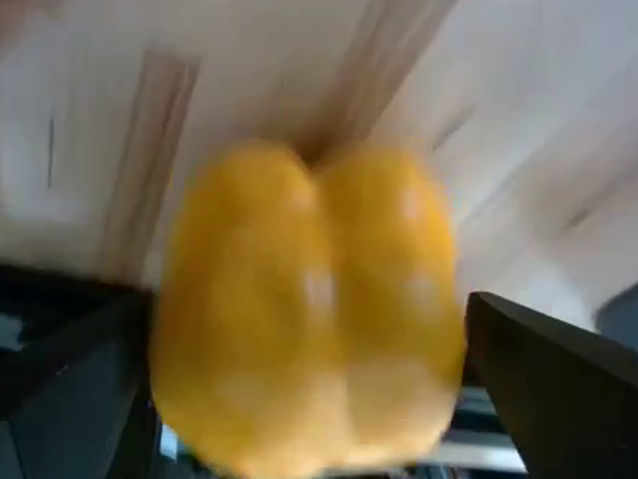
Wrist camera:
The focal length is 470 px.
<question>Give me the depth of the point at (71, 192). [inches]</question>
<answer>The point at (71, 192) sits about 5.1 inches away.</answer>
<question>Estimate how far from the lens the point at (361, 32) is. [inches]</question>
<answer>About 4.0 inches.</answer>
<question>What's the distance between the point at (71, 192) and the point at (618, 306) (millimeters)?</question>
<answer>Looks like 202 millimeters.</answer>
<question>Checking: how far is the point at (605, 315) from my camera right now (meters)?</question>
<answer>Estimated at 0.200 meters.</answer>
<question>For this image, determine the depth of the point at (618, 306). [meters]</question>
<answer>0.195 meters, roughly.</answer>
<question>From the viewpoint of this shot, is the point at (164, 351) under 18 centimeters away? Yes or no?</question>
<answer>Yes</answer>
